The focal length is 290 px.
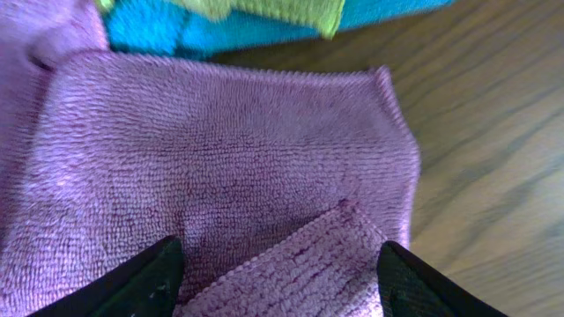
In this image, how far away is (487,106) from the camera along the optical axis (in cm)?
12.5

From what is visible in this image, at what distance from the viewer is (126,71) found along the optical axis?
0.099 meters

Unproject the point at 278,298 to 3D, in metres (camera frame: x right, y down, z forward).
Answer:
(0.000, 0.043, 0.086)

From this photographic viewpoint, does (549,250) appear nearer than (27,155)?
No

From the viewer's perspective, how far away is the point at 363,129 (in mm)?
112

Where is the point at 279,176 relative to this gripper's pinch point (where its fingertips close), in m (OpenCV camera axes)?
(0.000, -0.028, 0.006)

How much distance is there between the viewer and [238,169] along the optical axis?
99mm

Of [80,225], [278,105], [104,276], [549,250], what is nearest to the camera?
[104,276]

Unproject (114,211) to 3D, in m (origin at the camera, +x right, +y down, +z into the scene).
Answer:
(-0.052, 0.017, 0.090)

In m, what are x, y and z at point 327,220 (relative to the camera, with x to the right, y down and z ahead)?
(0.017, 0.022, 0.098)

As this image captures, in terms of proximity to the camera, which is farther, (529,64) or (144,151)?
(529,64)

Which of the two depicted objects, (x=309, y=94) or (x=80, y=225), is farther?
(x=309, y=94)

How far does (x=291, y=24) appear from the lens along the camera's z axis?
10.6 centimetres

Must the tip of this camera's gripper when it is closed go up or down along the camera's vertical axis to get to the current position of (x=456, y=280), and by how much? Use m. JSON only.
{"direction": "down", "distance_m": 0.025}

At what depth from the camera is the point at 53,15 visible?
9.3 centimetres

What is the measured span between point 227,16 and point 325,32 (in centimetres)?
3.5

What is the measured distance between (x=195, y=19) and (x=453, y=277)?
0.524 feet

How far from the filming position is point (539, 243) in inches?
5.23

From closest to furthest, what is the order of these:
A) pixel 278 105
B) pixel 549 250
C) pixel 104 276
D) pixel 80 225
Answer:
pixel 104 276 → pixel 80 225 → pixel 278 105 → pixel 549 250

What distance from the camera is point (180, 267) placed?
93mm

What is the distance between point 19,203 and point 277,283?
8.5 centimetres

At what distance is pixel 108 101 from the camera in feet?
0.314

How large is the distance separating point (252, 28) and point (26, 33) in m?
0.077

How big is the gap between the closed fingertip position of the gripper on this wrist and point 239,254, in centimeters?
1.3

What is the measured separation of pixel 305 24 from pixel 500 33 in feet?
0.283

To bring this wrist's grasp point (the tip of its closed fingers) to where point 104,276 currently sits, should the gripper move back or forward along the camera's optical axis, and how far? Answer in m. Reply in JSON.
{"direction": "back", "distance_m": 0.030}

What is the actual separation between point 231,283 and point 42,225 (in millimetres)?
61
